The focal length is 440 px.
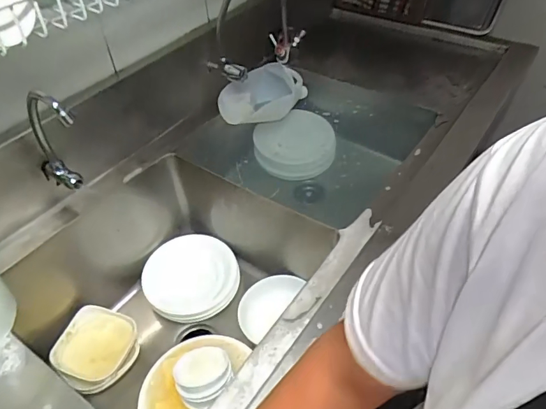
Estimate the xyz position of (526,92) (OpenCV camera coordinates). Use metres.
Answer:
(0.816, -0.362, 1.391)

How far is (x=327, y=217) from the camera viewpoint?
1273 millimetres

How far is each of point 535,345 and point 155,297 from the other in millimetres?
967

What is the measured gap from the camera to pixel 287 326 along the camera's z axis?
708 millimetres

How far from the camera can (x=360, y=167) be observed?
1.153 meters

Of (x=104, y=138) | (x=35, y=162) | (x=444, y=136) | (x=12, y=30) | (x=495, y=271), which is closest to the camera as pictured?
(x=495, y=271)

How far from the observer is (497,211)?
23.9 centimetres

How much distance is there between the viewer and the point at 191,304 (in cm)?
107.6

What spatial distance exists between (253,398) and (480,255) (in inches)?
18.14

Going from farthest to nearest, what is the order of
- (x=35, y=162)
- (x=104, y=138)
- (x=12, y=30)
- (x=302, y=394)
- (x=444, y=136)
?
(x=104, y=138)
(x=444, y=136)
(x=35, y=162)
(x=12, y=30)
(x=302, y=394)

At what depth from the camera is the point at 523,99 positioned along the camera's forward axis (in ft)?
4.607

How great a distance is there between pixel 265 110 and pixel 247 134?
3.33 inches

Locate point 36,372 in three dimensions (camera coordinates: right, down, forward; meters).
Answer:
(-0.363, 0.258, 0.689)

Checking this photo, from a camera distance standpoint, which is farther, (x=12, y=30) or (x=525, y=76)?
(x=525, y=76)

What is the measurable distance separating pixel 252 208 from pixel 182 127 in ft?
1.038

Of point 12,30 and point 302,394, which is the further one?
point 12,30

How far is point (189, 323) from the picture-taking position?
108.8 centimetres

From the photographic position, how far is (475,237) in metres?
0.248

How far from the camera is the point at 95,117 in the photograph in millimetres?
1105

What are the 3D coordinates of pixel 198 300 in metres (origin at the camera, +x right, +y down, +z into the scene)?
(-0.183, 0.235, 1.087)

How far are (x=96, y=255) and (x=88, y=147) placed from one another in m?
0.292

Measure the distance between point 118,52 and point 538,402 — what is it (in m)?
1.384

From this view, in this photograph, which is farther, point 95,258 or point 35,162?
point 95,258
